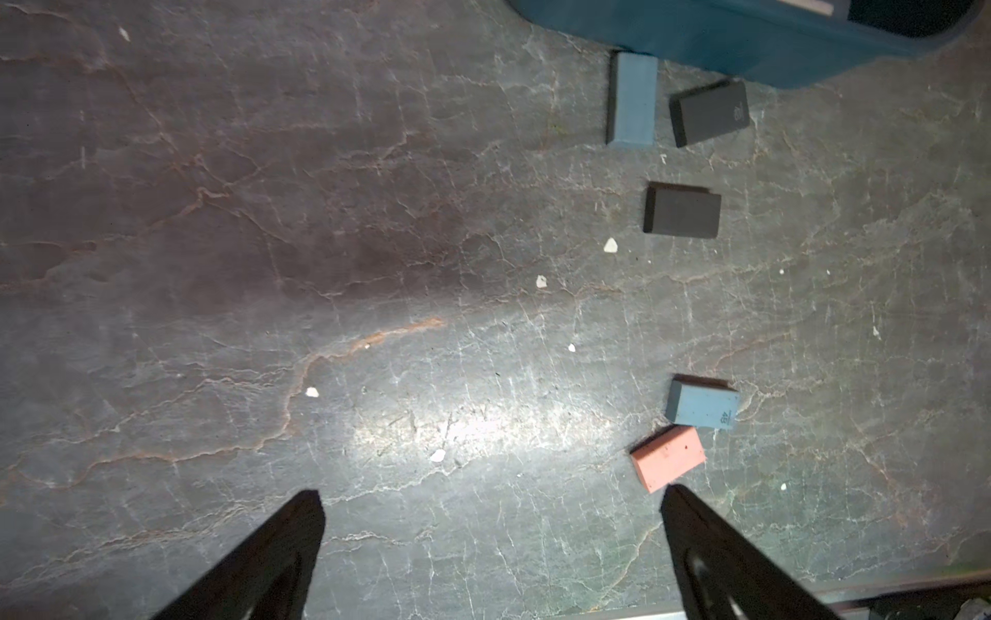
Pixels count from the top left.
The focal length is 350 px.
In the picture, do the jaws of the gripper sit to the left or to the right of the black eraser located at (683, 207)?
left
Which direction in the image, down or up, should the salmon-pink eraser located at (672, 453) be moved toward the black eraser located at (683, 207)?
up
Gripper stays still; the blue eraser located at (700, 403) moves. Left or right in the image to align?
left
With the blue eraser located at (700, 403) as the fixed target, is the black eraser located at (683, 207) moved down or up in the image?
down
